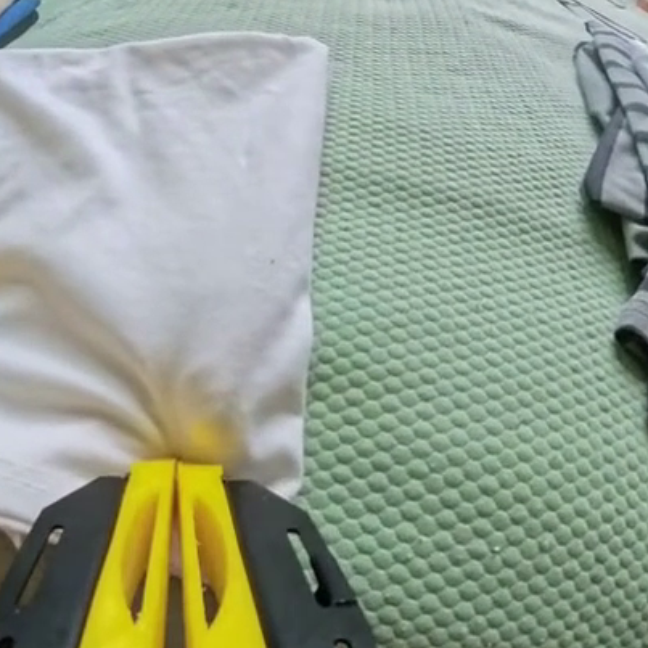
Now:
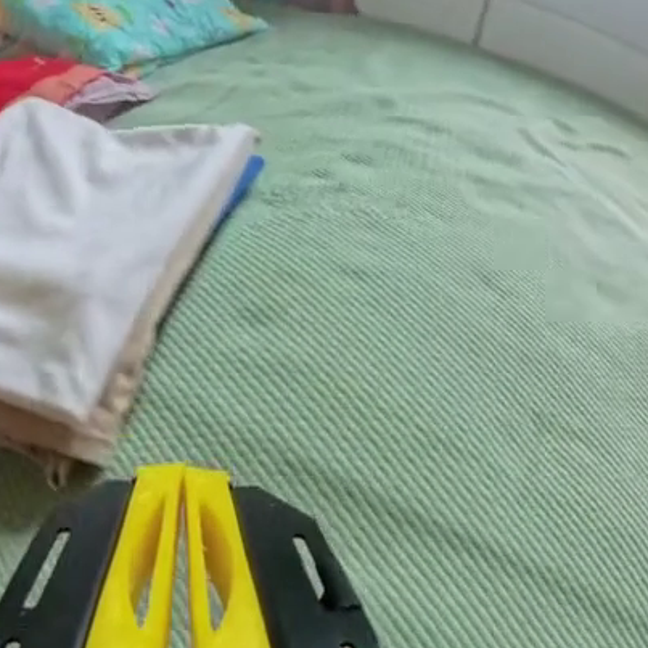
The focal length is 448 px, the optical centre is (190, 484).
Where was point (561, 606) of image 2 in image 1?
[318, 178]
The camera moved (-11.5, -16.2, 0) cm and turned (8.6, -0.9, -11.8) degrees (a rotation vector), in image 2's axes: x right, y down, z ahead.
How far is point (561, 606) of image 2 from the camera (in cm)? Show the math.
In image 1: (318, 178)
Lens distortion: too large to triangulate
Depth ≈ 18.7 cm
